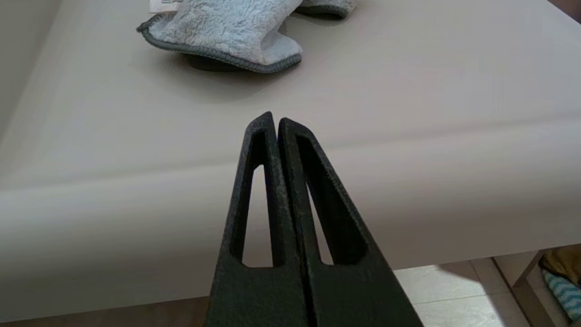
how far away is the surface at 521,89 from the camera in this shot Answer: 0.266 metres
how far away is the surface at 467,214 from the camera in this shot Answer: 0.234 metres
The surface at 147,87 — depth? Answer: 0.267 metres
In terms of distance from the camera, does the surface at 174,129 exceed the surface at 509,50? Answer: no
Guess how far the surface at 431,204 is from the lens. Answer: 0.227 metres
